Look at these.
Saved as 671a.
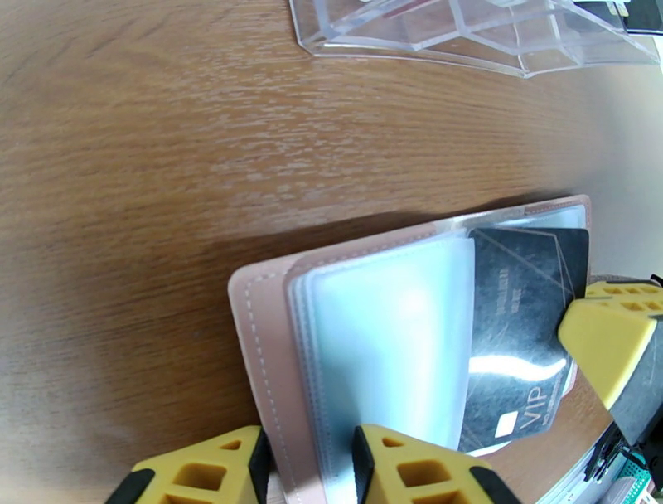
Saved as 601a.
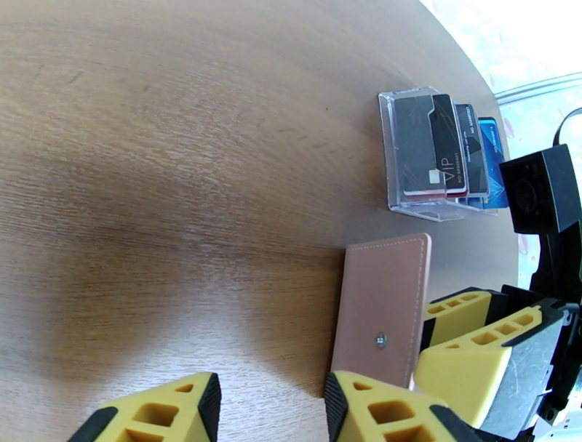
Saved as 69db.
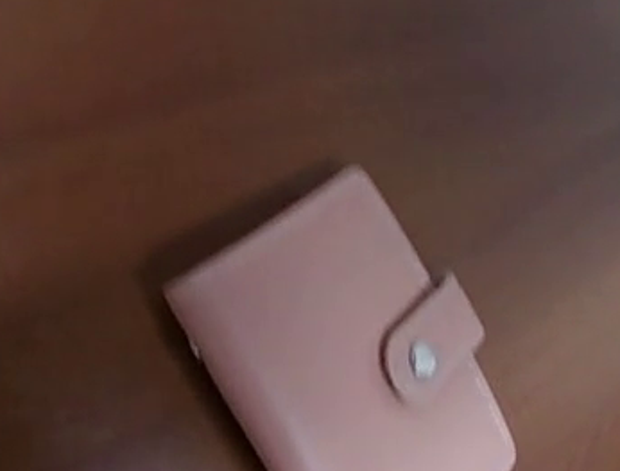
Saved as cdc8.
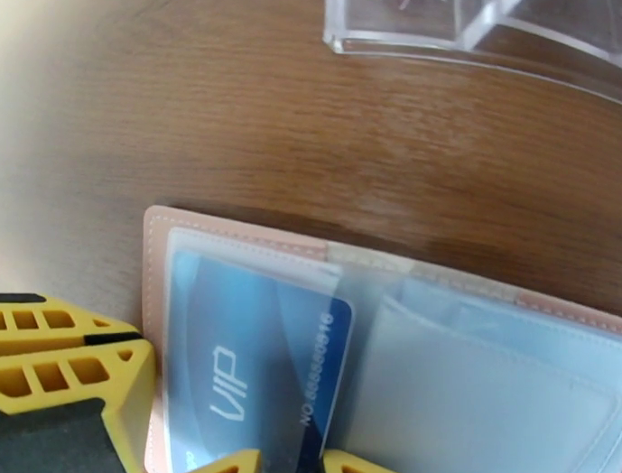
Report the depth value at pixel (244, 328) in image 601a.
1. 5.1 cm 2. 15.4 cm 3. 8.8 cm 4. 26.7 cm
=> 2. 15.4 cm
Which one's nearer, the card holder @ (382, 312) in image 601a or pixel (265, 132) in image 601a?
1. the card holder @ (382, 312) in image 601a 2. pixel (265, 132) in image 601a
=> 1. the card holder @ (382, 312) in image 601a
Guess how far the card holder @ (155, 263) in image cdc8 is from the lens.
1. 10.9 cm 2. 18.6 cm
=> 1. 10.9 cm
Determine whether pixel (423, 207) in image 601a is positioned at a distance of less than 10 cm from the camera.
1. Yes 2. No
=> 2. No
